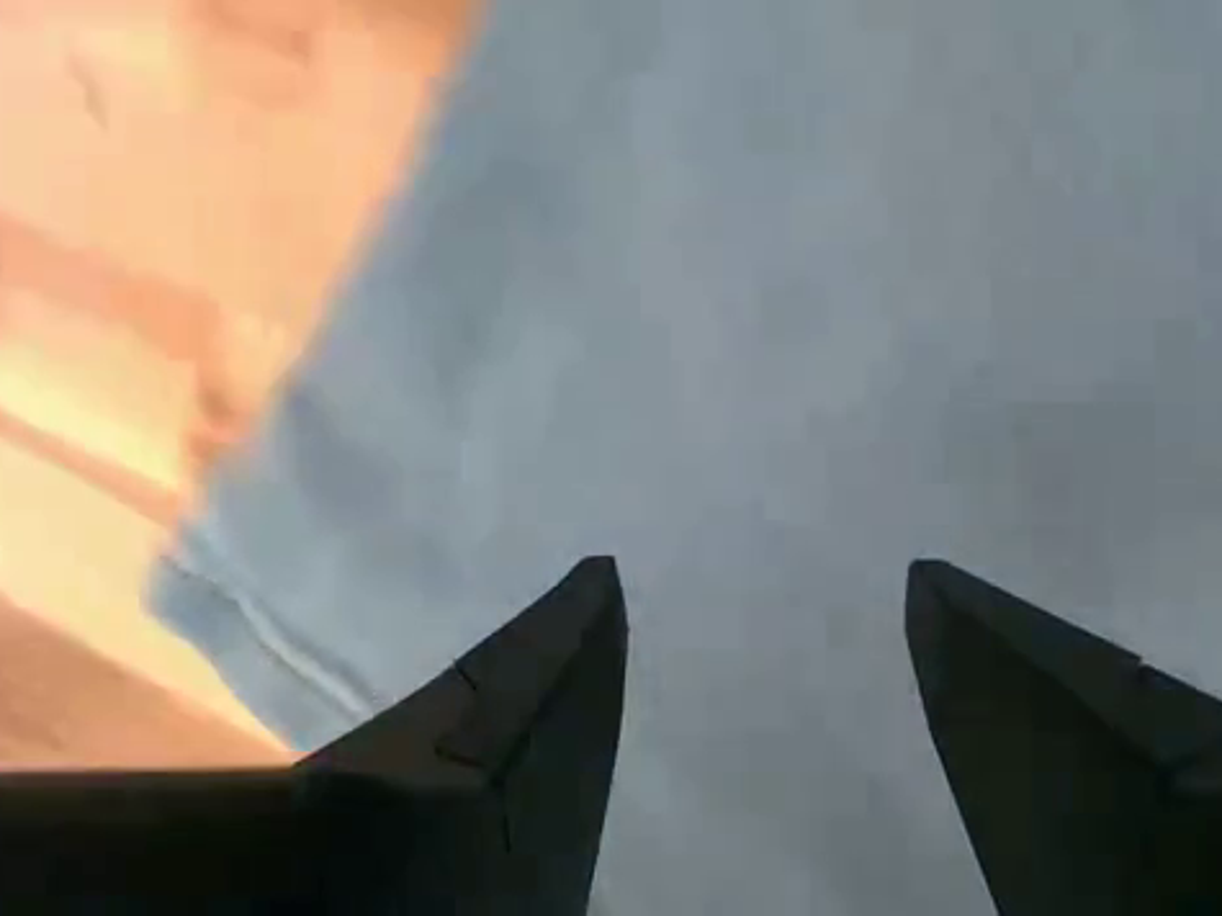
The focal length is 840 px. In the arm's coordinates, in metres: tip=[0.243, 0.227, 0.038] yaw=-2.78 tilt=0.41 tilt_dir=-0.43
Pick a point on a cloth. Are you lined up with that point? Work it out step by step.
Cloth: pixel (1007, 281)
Going straight down, the gripper lands at: (814, 551)
Error right in the image ≈ 0.029 m
Error up in the image ≈ 0.043 m
Image right, in the arm's axes = (cos(yaw), sin(yaw)) = (cos(-2.78), sin(-2.78)) = (-0.935, -0.354)
Image up, in the arm's axes = (-sin(yaw), cos(yaw)) = (0.354, -0.935)
Move = error right × image right + error up × image up = 0.029 × (-0.935, -0.354) + 0.043 × (0.354, -0.935) = (-0.012, -0.050) m
Target = tip + move = (0.243, 0.227) + (-0.012, -0.050) = (0.231, 0.177) m
Distance to move = √((-0.012)² + (-0.050)²) = 0.051 m
Lined up (within 0.02 m)? 0.051 ≥ 0.02, so no
